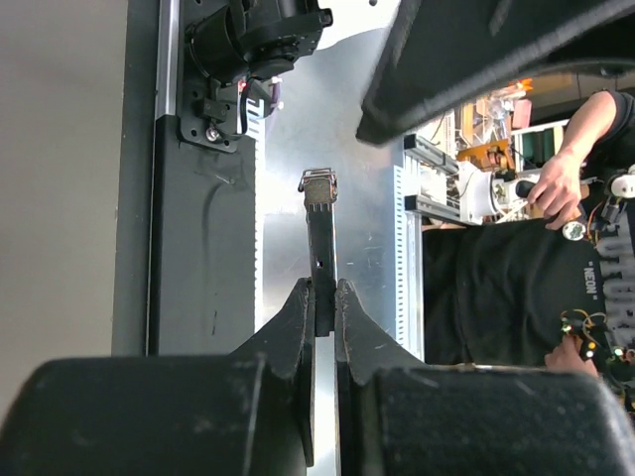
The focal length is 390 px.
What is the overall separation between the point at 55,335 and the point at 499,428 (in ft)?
1.113

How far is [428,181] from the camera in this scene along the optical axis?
861 mm

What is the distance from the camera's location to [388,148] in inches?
29.35

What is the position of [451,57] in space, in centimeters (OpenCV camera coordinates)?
(3.3, -4.6, 9.8)

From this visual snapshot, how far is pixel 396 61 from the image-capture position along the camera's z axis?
0.100m

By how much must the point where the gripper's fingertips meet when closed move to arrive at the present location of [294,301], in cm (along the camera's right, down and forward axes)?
(-1.0, 0.0, -3.2)

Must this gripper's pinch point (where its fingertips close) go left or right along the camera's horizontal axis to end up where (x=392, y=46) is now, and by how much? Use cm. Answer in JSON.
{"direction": "right", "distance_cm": 1.7}

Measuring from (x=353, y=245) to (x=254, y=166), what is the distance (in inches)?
9.36

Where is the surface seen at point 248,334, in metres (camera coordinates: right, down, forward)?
(-0.083, 0.108, 0.434)

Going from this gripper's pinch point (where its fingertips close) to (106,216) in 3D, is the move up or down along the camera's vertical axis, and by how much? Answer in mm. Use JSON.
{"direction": "up", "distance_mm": 37}

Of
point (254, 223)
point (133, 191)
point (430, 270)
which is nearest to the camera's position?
point (133, 191)

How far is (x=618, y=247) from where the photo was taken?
797mm

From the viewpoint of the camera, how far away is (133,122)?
34.8 centimetres

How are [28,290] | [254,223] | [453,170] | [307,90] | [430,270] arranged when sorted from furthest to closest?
[430,270] > [453,170] > [307,90] > [254,223] > [28,290]

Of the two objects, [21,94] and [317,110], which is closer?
[21,94]

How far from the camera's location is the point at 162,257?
0.358 m

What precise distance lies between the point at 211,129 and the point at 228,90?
5.2 cm

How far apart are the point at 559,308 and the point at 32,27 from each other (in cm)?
98.1

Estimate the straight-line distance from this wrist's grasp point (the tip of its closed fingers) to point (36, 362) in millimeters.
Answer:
254

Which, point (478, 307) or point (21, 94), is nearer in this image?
point (21, 94)

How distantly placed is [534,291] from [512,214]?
0.682 ft

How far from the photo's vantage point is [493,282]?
94.2 cm

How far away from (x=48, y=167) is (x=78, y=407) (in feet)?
1.064

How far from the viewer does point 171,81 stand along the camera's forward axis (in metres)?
0.370

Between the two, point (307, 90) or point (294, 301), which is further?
point (307, 90)

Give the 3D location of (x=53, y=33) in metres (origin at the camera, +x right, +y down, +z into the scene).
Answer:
(-0.208, -0.159, 0.296)

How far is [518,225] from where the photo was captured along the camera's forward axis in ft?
3.118
